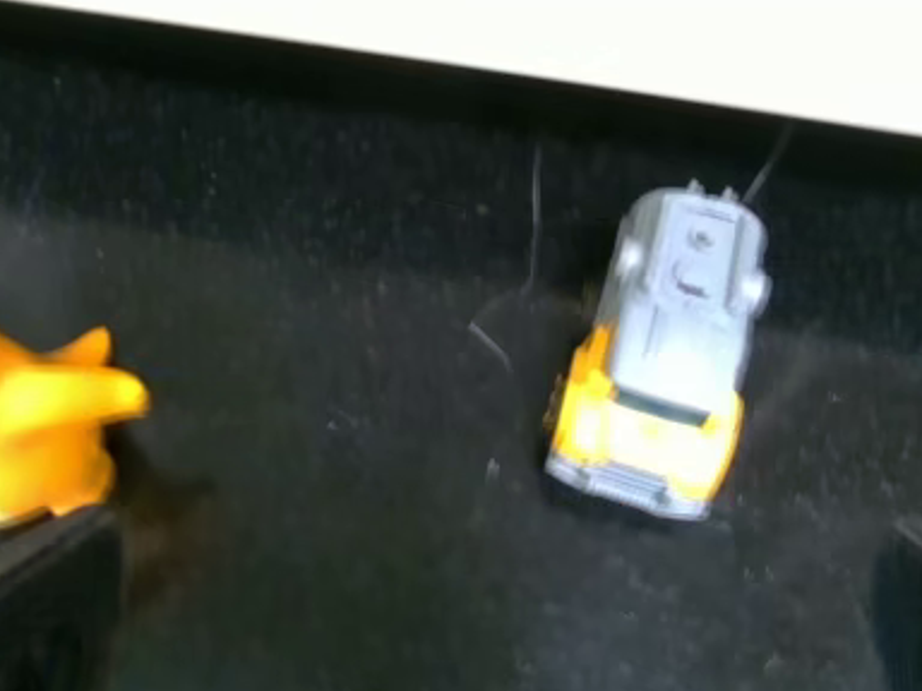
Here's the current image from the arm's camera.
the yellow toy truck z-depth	25 cm
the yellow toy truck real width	5 cm
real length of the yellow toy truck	11 cm
